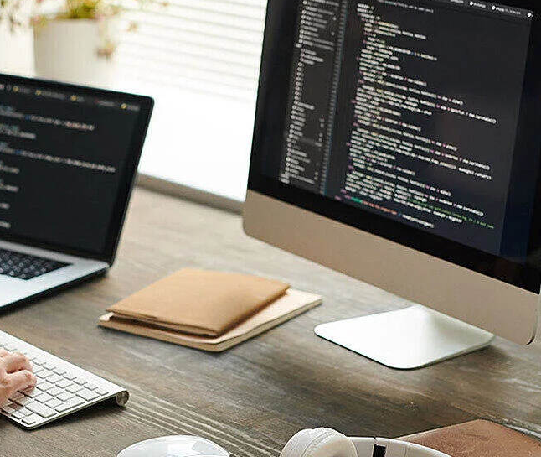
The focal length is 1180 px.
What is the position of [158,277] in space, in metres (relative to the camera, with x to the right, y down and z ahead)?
(-0.16, 0.07, 1.71)

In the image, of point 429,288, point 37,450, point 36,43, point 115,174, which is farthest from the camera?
point 36,43

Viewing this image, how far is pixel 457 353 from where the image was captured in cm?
150

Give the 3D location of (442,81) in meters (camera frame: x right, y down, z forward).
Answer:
(0.20, -0.17, 1.38)

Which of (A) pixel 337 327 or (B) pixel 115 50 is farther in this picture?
(B) pixel 115 50

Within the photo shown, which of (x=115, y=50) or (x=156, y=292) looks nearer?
(x=156, y=292)

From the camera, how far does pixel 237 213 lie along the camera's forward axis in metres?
2.03

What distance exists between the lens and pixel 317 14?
151 cm

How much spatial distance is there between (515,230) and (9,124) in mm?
819

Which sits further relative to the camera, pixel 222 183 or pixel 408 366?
pixel 222 183

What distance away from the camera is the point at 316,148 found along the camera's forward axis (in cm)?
154

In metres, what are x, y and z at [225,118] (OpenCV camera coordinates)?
(-0.10, -0.25, 2.64)

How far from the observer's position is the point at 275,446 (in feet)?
4.06

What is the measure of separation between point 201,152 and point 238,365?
0.95 metres

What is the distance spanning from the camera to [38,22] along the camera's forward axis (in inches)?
101

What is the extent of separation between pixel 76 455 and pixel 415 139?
549mm

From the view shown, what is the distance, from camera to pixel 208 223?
6.49ft

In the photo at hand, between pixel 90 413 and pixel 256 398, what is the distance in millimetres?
192

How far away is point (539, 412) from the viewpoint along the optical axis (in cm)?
135

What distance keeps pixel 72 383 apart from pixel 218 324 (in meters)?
0.24

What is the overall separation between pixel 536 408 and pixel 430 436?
0.58 ft

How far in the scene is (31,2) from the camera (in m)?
2.83

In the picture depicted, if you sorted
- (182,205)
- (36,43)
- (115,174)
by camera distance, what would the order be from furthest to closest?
(36,43), (182,205), (115,174)
